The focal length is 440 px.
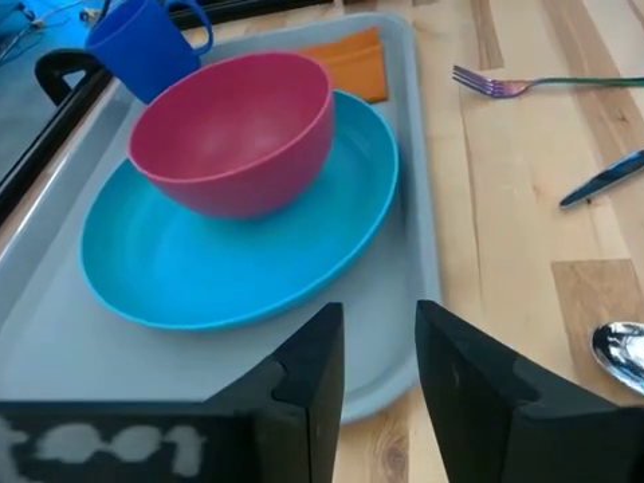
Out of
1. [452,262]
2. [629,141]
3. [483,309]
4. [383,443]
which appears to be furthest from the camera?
[629,141]

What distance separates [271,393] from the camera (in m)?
0.063

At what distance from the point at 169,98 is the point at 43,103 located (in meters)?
2.888

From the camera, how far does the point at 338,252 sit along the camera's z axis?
30.4cm

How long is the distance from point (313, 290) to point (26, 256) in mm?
274

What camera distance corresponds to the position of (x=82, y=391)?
29.6 centimetres

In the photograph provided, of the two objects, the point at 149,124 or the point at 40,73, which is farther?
the point at 40,73

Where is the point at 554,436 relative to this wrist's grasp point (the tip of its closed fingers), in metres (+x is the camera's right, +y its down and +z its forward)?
(0.011, 0.003, -0.060)

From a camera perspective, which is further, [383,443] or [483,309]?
[483,309]

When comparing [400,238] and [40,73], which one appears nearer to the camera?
[400,238]

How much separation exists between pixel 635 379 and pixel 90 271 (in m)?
0.336

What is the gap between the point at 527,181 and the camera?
0.314m

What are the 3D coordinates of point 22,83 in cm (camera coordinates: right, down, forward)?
(-197.9, -104.2, 295.8)

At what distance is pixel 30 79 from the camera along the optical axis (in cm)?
296.0

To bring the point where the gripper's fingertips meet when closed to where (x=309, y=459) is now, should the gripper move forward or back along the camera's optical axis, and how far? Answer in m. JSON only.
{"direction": "back", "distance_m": 0.053}

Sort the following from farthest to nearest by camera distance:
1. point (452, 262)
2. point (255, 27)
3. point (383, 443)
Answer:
point (255, 27)
point (452, 262)
point (383, 443)

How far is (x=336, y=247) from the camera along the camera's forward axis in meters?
0.309

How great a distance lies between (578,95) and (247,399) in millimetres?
404

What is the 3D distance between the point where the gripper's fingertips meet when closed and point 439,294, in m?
0.151

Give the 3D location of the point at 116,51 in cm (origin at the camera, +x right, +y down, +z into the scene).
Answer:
(-20.4, -18.9, 44.2)

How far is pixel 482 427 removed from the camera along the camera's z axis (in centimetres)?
6.7

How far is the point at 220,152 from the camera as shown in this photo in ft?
1.198

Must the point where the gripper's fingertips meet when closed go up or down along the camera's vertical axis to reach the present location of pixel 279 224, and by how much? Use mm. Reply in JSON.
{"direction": "up", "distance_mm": 33}

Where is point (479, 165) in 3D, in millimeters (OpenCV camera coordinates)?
(124, -60, 336)

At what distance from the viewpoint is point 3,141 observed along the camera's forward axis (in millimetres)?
2482

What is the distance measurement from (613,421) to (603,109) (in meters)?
0.384

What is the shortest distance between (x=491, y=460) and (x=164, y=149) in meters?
0.343
